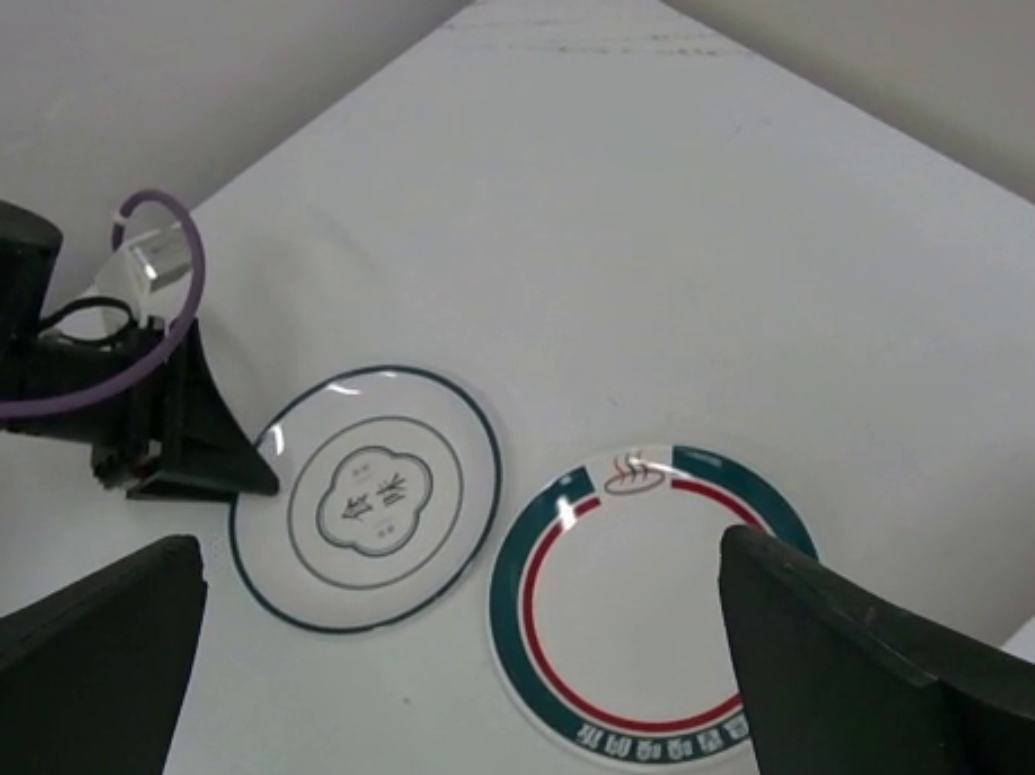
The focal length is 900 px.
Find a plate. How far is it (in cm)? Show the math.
Pixel: (384, 456)
Opposite edges: (315, 630), (419, 371)
Apparent size = sqrt((419 - 315)**2 + (630 - 371)**2) = 279 px
Real size ~ 18.2 cm
Depth = focal length * real size / apparent size = 900 * 18.2 / 279 = 58.7 cm
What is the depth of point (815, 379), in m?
0.523
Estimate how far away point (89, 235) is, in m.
0.761
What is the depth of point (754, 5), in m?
0.638
